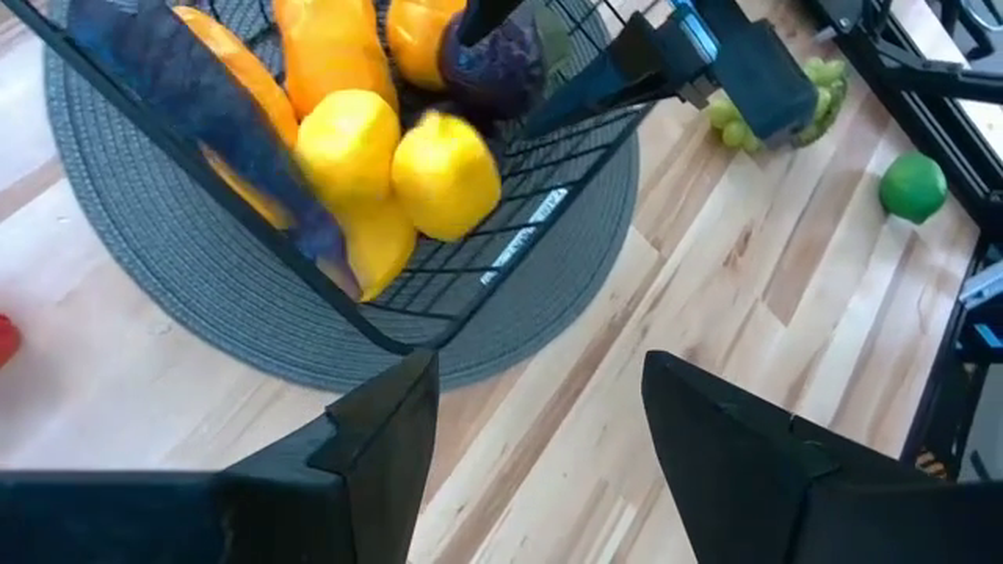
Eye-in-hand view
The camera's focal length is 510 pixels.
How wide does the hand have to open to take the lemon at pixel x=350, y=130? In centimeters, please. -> 4.3
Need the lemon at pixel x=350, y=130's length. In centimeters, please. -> 6.2
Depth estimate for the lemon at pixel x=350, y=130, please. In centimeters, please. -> 23.8
